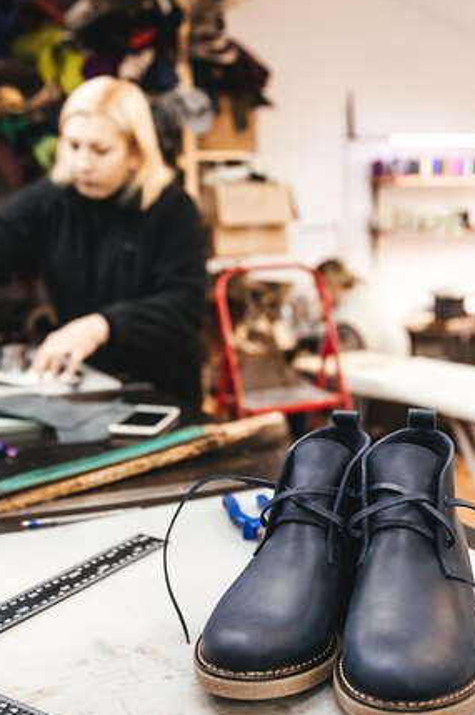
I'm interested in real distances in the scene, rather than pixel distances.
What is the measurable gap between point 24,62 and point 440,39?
2186 millimetres

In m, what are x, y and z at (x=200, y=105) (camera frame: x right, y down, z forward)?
(-0.15, -1.05, 3.83)

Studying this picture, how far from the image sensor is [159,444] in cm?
135

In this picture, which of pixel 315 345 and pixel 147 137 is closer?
pixel 147 137

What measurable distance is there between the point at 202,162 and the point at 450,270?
159 cm

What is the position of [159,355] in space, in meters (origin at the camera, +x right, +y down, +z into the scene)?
(-0.19, 0.00, 2.27)

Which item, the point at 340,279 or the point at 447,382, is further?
the point at 340,279

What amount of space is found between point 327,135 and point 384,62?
83 centimetres

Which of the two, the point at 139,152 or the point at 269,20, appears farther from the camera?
the point at 269,20

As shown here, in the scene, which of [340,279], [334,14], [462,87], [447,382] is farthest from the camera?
[340,279]

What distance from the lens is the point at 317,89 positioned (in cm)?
494

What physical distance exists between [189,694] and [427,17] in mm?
1833

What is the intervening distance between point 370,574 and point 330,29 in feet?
14.0

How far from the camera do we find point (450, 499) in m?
0.80

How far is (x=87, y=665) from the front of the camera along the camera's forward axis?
763mm

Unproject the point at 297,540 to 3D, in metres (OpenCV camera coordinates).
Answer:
(0.05, 0.16, 0.81)

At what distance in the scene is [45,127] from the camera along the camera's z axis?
11.9ft

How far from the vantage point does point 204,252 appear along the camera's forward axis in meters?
2.34

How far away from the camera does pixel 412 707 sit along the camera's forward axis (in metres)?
0.65

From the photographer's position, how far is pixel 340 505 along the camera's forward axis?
33.1 inches

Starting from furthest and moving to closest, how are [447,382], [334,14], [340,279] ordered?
[340,279], [334,14], [447,382]

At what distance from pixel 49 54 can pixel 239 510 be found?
9.88 feet

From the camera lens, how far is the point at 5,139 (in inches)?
146
